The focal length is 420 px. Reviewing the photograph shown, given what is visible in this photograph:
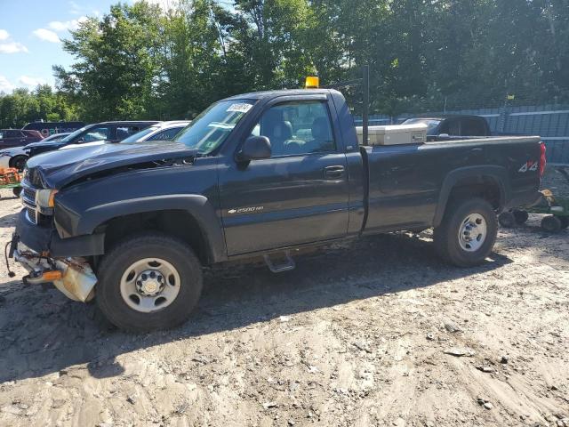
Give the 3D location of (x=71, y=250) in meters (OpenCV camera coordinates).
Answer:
(-1.66, 0.29, 3.28)

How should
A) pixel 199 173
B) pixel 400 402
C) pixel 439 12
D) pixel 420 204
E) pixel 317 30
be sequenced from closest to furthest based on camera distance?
pixel 400 402, pixel 199 173, pixel 420 204, pixel 439 12, pixel 317 30

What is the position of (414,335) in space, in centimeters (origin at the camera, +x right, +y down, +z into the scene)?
(109, 103, 352)

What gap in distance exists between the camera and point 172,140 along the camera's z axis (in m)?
4.55

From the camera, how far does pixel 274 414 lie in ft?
8.70

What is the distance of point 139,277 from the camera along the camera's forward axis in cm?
355

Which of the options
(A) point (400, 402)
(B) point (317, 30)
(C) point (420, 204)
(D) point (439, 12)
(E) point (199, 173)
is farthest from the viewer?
(B) point (317, 30)

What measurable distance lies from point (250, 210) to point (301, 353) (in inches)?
52.0

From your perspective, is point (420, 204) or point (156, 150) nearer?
point (156, 150)

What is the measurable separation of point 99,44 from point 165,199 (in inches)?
1114

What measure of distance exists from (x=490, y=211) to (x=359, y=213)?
74.0 inches

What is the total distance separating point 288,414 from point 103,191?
214cm

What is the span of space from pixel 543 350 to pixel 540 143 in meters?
3.09

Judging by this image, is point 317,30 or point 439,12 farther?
point 317,30

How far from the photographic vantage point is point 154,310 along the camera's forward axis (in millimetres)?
3600

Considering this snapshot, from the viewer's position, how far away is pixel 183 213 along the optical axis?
3.66 m

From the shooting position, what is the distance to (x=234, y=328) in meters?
3.71

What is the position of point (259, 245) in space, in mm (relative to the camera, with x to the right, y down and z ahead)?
(-239, 305, 3953)

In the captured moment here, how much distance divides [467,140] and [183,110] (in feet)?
83.2

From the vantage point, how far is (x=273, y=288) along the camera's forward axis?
179 inches

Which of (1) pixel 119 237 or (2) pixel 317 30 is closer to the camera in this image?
(1) pixel 119 237

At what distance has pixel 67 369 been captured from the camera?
3.13m

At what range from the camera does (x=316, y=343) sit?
342cm
